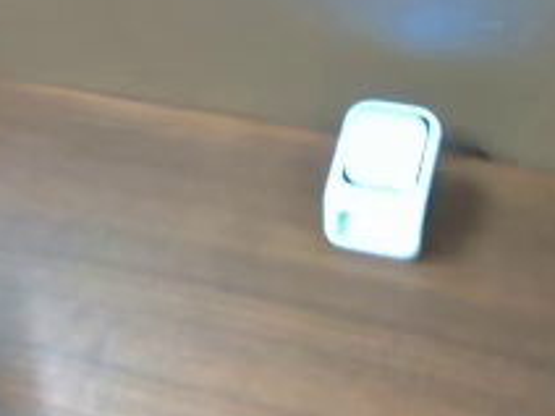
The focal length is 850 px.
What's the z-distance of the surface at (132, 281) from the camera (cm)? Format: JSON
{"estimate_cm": 79.3}
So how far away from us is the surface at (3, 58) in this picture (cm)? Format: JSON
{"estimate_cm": 101.1}
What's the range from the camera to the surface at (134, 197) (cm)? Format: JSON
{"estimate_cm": 86.8}
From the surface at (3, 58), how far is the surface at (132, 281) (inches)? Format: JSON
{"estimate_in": 14.8}
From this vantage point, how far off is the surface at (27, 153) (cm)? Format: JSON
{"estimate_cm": 93.4}
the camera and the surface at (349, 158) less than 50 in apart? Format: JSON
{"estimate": true}
